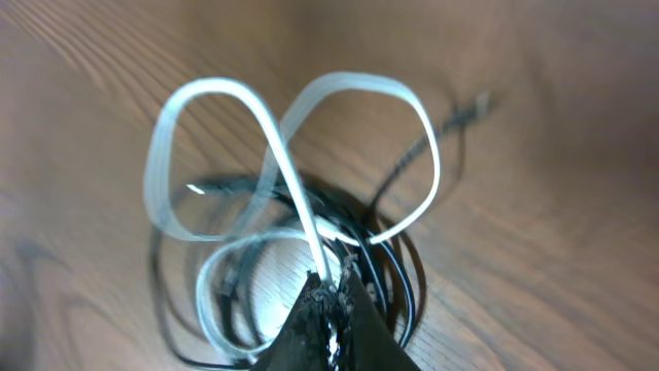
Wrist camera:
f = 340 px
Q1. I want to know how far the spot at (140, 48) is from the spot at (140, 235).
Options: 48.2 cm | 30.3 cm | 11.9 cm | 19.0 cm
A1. 19.0 cm

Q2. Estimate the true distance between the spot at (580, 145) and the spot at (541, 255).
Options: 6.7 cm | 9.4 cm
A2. 6.7 cm

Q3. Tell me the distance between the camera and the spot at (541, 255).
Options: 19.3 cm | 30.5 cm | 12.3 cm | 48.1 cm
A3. 19.3 cm

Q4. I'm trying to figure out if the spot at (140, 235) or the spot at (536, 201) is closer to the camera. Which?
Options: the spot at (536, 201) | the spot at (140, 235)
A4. the spot at (536, 201)

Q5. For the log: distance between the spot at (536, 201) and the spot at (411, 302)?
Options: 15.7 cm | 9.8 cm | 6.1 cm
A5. 9.8 cm

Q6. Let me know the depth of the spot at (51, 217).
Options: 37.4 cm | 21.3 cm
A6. 37.4 cm

